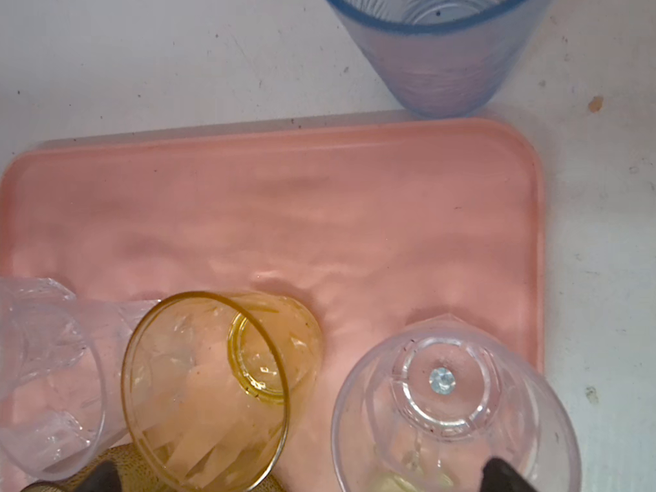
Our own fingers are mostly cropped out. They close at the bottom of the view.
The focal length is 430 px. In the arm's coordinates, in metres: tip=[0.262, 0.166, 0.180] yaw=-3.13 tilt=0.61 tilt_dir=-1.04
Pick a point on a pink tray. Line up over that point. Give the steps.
Pink tray: pixel (385, 223)
Going straight down, the gripper lands at: (395, 347)
Offset right in the picture ≈ -0.005 m
Offset up in the picture ≈ 0.067 m
Picture right, in the arm's axes = (cos(yaw), sin(yaw)) = (cos(-3.13), sin(-3.13)) = (-1.000, -0.012)
Picture up, in the arm's axes = (-sin(yaw), cos(yaw)) = (0.012, -1.000)
Move = offset right · picture right + offset up · picture up = -0.005 · (-1.000, -0.012) + 0.067 · (0.012, -1.000) = (0.006, -0.067) m
Goal = tip + move = (0.262, 0.166) + (0.006, -0.067) = (0.268, 0.099) m
Length of the move = √(0.006² + (-0.067)²) = 0.067 m
Lined up already (within 0.02 m)? 0.067 ≥ 0.02, so no
